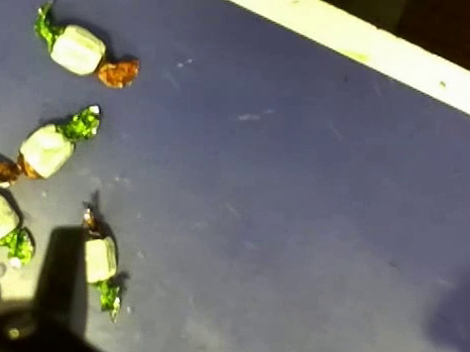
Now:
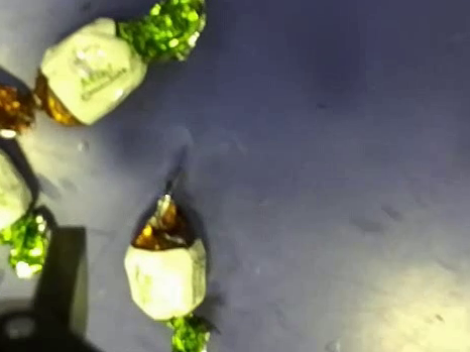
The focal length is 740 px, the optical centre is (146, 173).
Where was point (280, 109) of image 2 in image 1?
[145, 164]
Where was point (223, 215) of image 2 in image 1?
[122, 225]
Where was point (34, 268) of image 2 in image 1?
[24, 262]
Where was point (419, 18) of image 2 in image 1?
[207, 113]
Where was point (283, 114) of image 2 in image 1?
[147, 167]
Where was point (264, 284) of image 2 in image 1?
[150, 264]
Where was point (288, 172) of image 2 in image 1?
[154, 198]
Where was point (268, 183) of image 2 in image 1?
[144, 205]
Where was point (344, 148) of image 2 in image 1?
[181, 183]
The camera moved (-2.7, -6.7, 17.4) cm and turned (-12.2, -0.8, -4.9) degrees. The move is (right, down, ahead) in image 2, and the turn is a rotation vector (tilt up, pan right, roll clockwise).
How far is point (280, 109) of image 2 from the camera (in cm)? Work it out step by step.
In image 1: (145, 164)
Lens distortion: small
Corrected for the turn = (145, 164) rotated by (12.2, 0.8, 4.9) degrees = (163, 4)
Parallax in x = 163 - 280 = -117 px
Pixels from centre = 163 - 146 = 17 px
Depth = (focal length * move right - pixels from centre * move ahead) / parallax = (740 * (-2.7) - 17 * 17.4) / (-117) = (-1998 - 295.8) / (-117) = -2293.8 / (-117) = 19.6 cm
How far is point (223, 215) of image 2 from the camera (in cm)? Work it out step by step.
In image 1: (122, 225)
Lens distortion: small
Corrected for the turn = (122, 225) rotated by (12.2, 0.8, 4.9) degrees = (135, 65)
Parallax in y = 65 - 215 = -150 px
Pixels from centre = 65 - 173 = -108 px
Depth = (focal length * move down - pixels from centre * move ahead) / parallax = (740 * (-6.7) - (-108) * 17.4) / (-150) = (-4958 - (-1879.2)) / (-150) = -3078.8 / (-150) = 20.5 cm
